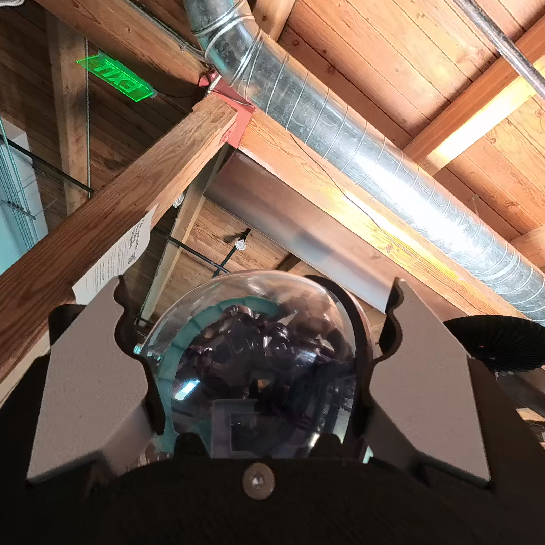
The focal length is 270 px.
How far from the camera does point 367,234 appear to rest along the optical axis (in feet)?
6.70

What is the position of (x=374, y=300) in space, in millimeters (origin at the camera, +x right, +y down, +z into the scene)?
(792, 228, 2158)

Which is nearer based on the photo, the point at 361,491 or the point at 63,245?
the point at 361,491

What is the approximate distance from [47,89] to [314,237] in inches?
106.99

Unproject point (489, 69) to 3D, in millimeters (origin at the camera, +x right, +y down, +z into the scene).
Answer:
(1228, -1143, 1708)

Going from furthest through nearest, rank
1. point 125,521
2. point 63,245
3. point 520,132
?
point 520,132, point 63,245, point 125,521

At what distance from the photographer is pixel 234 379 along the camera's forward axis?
0.13 m

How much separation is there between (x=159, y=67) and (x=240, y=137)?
1.842 feet

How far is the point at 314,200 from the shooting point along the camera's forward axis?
6.390 ft

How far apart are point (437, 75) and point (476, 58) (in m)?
0.19

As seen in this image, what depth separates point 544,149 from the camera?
192.7 centimetres

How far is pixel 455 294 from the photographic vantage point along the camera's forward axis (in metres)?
2.24

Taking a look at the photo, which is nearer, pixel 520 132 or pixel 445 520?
pixel 445 520

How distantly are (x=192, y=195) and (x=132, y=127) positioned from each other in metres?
0.80

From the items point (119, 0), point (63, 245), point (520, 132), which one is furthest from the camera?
point (520, 132)

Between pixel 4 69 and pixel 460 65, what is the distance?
353.7 centimetres

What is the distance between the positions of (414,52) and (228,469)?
2.31m

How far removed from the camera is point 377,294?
7.221 ft

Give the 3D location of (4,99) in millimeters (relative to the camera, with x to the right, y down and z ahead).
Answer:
(-2566, -1643, 2597)

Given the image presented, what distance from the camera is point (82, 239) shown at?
828 millimetres

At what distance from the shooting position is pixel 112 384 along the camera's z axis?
2.64 inches

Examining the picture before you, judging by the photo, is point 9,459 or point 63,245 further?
point 63,245

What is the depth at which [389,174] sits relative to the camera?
147.5cm
